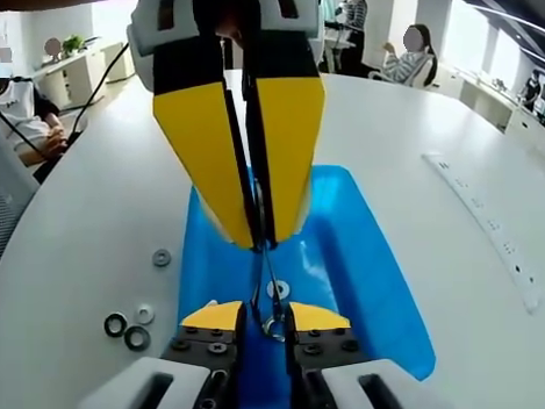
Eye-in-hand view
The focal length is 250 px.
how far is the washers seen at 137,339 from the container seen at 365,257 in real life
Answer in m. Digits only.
0.165
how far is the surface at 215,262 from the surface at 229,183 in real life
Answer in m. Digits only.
0.134
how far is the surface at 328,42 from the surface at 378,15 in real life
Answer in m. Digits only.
2.418
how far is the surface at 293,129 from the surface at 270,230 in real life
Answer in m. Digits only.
0.029
